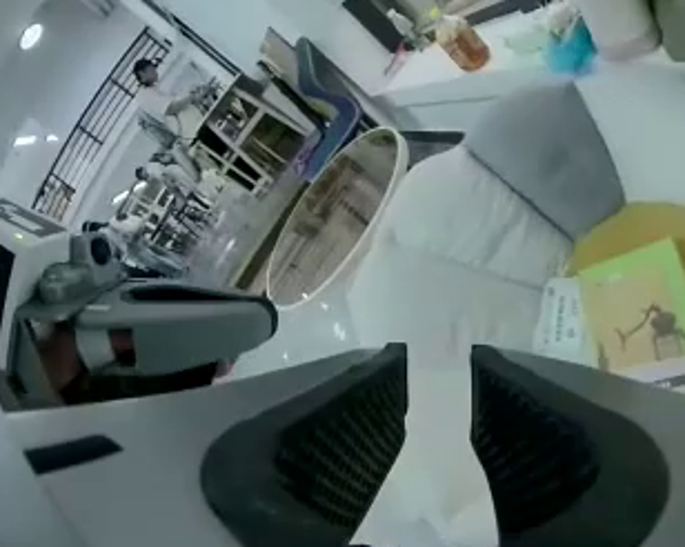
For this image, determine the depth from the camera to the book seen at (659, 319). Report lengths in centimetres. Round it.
about 33 centimetres
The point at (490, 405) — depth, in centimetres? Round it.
about 10 centimetres
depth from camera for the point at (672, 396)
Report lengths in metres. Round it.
about 0.06 metres
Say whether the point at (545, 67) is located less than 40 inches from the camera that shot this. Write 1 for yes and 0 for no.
1
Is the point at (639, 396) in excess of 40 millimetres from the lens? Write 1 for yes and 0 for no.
1
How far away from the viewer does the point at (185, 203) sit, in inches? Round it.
about 148 inches
